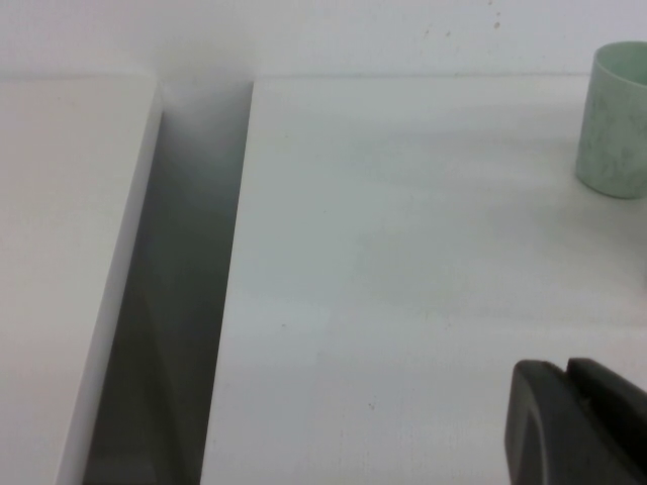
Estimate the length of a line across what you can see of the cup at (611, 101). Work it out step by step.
True span ≈ 10.3 cm
Edge pixels: (611, 43), (611, 195)
Span in pixels = 195 - 43 = 152 px
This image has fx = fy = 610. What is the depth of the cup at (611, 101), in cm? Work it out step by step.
Depth = focal length × true span / span in pixels = 610 × 10.3 / 152 = 41.3 cm
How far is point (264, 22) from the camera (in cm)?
54.8
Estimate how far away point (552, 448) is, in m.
0.080
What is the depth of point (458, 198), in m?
0.430
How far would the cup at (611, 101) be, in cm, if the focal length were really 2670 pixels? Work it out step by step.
Depth = focal length × true span / span in pixels = 2670 × 10.3 / 152 = 180.9 cm
